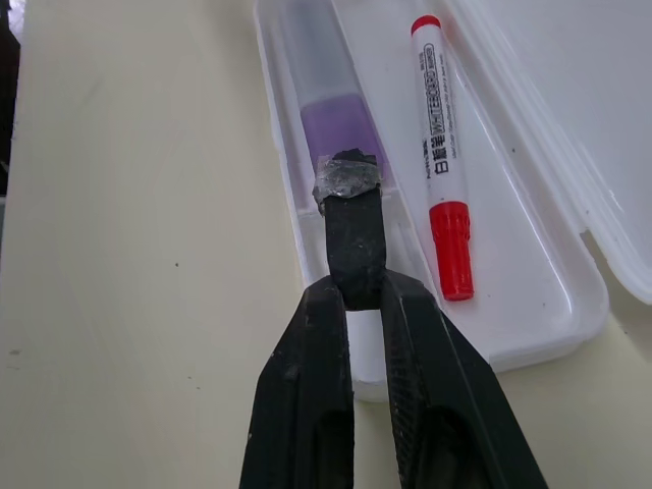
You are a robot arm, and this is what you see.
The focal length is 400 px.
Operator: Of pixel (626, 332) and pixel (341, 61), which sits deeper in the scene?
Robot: pixel (341, 61)
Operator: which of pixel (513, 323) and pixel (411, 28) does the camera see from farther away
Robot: pixel (411, 28)
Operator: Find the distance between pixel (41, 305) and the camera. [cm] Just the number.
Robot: 15.6
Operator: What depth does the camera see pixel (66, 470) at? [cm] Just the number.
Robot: 12.9
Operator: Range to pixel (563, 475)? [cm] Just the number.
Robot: 11.1
